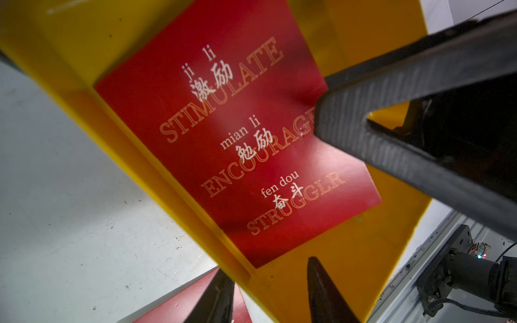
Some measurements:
| remaining stroke from the jaw tips to the red postcard at pixel (214, 94) (mm) | 36 |
| TCP correction for the red postcard at pixel (214, 94) (mm; positive means right and up) | [-27, 75] |
